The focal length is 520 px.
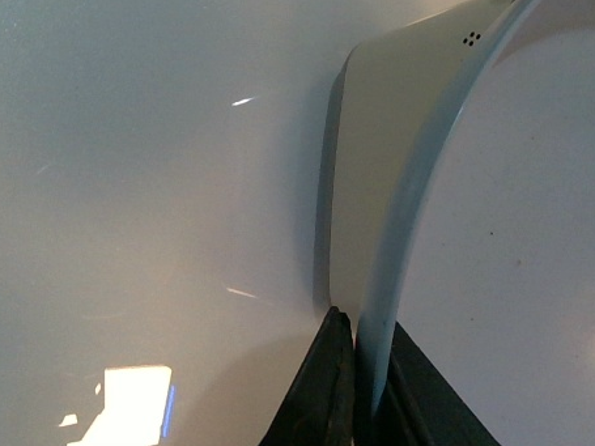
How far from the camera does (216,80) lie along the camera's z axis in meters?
0.385

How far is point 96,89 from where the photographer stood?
33.9 cm

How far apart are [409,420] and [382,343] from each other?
0.015m

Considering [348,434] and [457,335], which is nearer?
[348,434]

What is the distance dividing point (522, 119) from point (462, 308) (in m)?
0.049

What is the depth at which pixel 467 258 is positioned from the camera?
12.4 cm

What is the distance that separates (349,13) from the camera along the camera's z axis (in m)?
0.450

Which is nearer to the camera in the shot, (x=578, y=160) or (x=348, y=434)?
(x=348, y=434)

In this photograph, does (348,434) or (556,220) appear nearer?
(348,434)

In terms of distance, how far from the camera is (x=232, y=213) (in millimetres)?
391

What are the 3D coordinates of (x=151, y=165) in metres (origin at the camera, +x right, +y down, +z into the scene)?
(-0.100, -0.039, 0.359)

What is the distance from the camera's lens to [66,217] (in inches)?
12.96

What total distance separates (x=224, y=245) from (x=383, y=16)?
0.843ft

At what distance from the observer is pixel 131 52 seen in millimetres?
351

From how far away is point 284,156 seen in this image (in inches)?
16.31

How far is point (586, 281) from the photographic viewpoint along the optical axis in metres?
0.152

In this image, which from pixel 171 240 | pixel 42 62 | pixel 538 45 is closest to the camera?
pixel 538 45

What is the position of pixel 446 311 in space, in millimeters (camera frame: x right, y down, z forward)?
(35, 21, 123)

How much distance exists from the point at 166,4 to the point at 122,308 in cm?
21.2

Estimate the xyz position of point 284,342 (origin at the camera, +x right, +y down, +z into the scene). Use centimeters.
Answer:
(-1.0, 9.4, 41.5)

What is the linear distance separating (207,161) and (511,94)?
284mm

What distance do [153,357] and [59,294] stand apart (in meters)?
0.076

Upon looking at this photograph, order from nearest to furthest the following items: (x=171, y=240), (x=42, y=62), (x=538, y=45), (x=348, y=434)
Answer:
(x=348, y=434)
(x=538, y=45)
(x=42, y=62)
(x=171, y=240)
